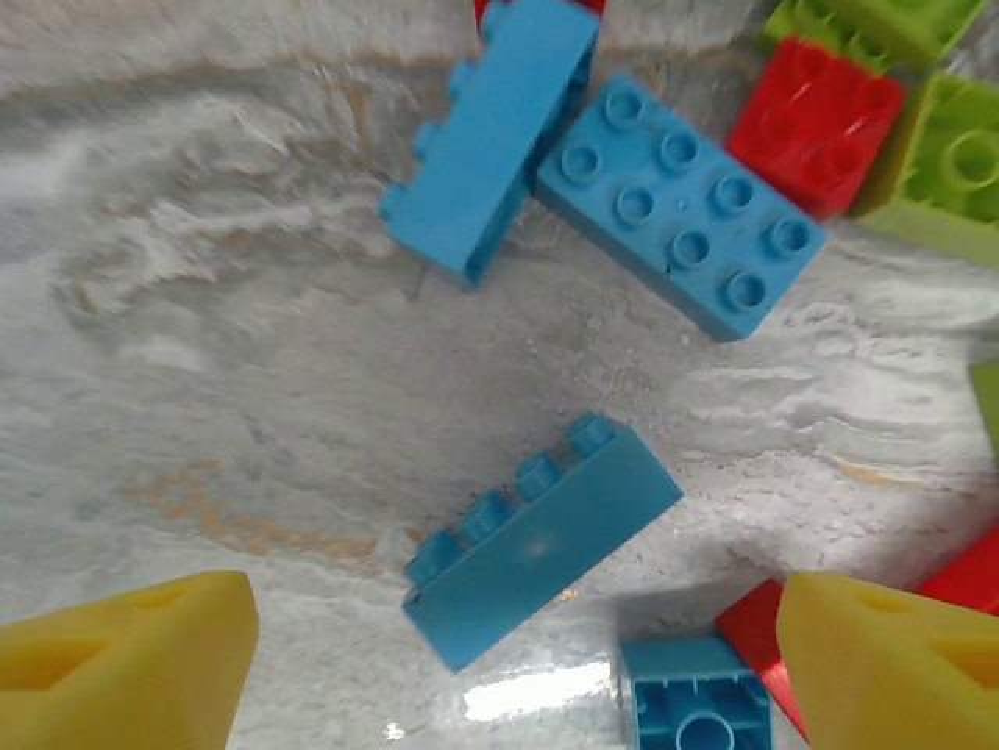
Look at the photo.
How far does the arm still need to advance before the fingertips are even with the long blue brick at (453, 217)? Tell me briefly. -> 6.6 cm forward.
How far does the arm still need to advance before the fingertips are even with the light blue lego at (643, 186)? Tell me briefly. -> 7.6 cm forward.
How far does the arm still need to advance before the fingertips are even with the red block at (814, 125)? Tell me briefly. -> 8.6 cm forward.
How far does the arm still need to advance before the fingertips are even with the light blue brick at (692, 696)? Tell me briefly. -> 2.8 cm forward.
Estimate how far the light blue lego at (643, 186) sits to the left or right of the gripper tips. Tell me briefly. -> Something like 2.9 cm right.
Where does the long blue brick at (453, 217) sit laterally compared with the fingertips? Tell me briefly. -> 1.4 cm left.
